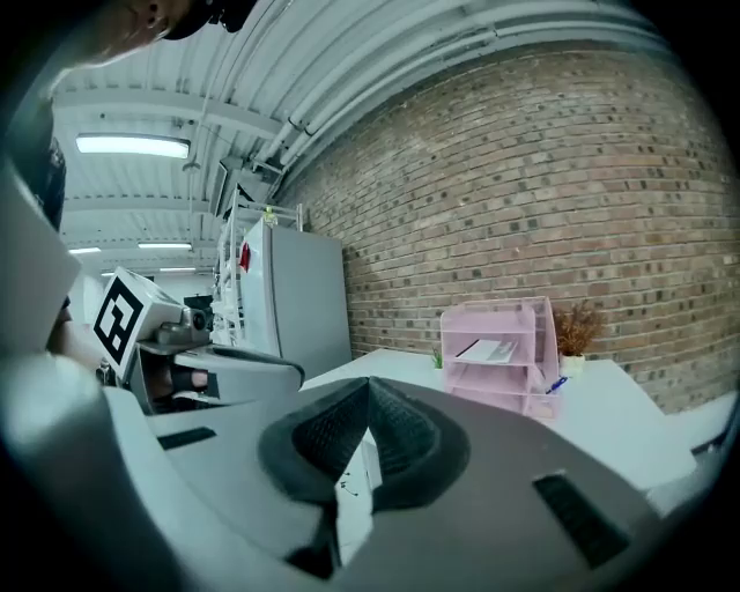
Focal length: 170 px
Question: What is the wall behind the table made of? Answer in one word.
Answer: Brick

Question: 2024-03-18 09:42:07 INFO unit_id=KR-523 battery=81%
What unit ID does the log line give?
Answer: KR-523

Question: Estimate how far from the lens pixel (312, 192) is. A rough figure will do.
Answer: about 148 centimeters

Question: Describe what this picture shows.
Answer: A wide-angle view past a gripper's dark jaws holding something white shows a white table with a pink organizer and a dried plant, in front of a brick wall, with another gripper bearing a black-and-white marker to the left.

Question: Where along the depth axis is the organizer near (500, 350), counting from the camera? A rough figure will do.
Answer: about 40 centimeters

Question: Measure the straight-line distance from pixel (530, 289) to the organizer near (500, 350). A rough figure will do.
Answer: about 38 centimeters

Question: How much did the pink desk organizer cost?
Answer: The photo doesn't show its price, so I can't tell.

